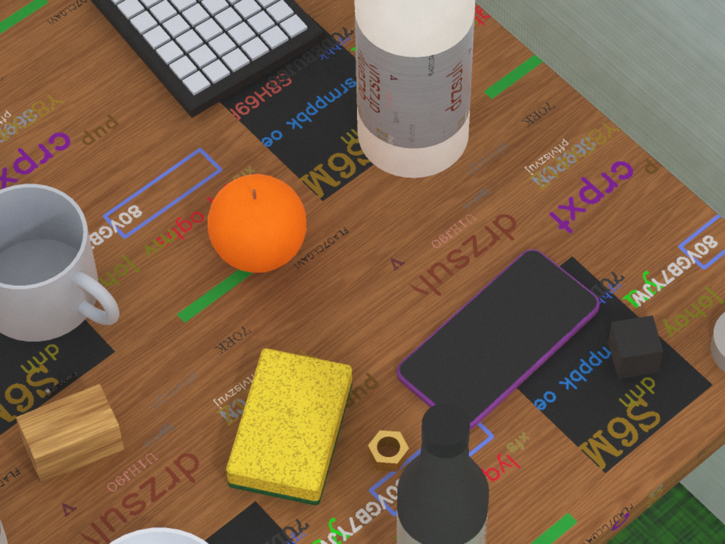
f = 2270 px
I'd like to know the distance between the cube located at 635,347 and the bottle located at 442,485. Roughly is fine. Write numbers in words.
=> Twenty-eight centimetres.
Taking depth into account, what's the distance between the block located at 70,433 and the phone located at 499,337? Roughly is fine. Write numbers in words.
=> Thirty-two centimetres.
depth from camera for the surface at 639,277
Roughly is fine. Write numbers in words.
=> One hundred seventy-three centimetres.
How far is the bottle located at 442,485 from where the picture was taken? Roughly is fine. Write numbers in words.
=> One hundred forty-four centimetres.
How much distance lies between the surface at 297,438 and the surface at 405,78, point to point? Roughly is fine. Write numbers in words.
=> Twenty-eight centimetres.
